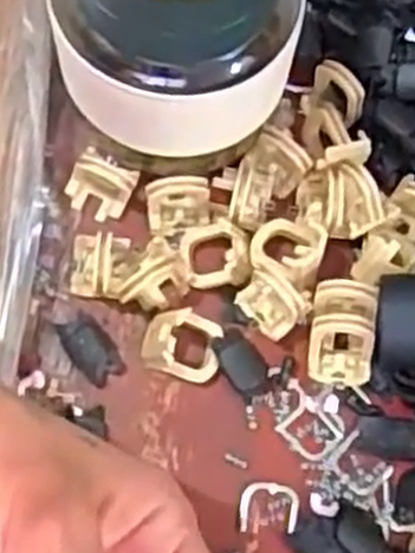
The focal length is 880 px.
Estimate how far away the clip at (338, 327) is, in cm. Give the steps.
Endpoints: (348, 279), (337, 387)
True span ≈ 3.6 cm
Span in pixels = √((348 - 337)² + (387 - 279)²) = 109 px
Depth = focal length · true span / span in pixels = 880 · 3.6 / 109 = 29.1 cm
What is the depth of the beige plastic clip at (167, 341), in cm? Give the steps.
Endpoints: (144, 336), (222, 336)
True span ≈ 2.6 cm
Span in pixels = 222 - 144 = 78 px
Depth = focal length · true span / span in pixels = 880 · 2.6 / 78 = 29.3 cm
